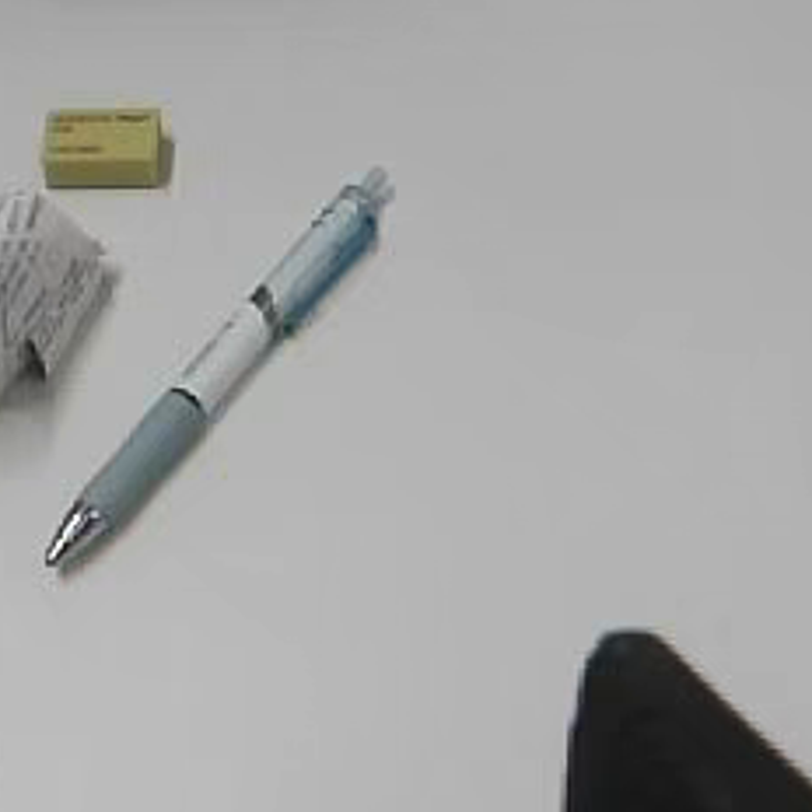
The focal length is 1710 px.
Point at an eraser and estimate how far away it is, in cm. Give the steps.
Pixel: (117, 145)
Endpoints: (43, 148), (162, 148)
Span in the image = 162 - 43 = 119 px
Real span ~ 3.3 cm
Distance = focal length * real span / span in the image = 1710 * 3.3 / 119 = 47.4 cm
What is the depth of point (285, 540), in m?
0.398
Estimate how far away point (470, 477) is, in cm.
40.6
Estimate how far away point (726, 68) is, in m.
0.485
